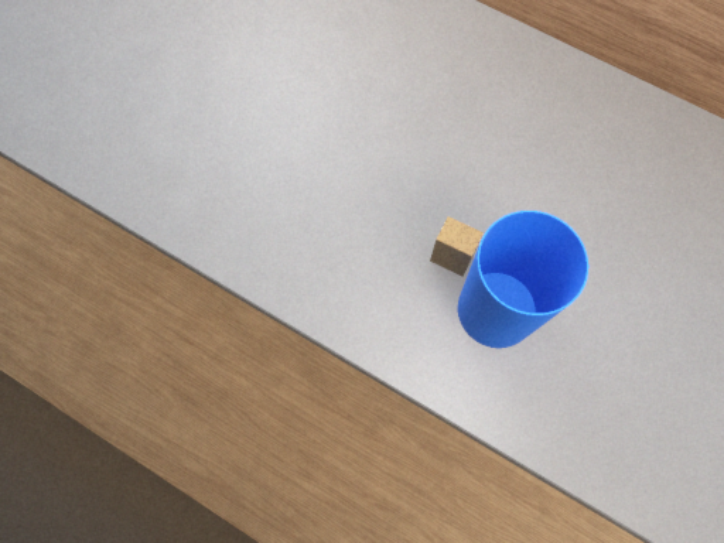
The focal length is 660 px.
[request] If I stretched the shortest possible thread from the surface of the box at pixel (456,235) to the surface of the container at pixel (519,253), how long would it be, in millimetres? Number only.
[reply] 8
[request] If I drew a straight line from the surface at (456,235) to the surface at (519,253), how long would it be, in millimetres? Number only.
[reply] 78
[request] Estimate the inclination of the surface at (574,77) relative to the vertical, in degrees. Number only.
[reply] 90
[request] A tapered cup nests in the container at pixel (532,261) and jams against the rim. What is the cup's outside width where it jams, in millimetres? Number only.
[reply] 107
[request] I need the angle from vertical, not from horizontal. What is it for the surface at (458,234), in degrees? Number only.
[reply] 90
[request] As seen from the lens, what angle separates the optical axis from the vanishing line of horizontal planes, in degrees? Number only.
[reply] 72
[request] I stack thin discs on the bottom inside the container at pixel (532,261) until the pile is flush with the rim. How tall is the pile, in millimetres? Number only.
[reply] 188
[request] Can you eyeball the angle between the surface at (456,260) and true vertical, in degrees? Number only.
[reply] 0
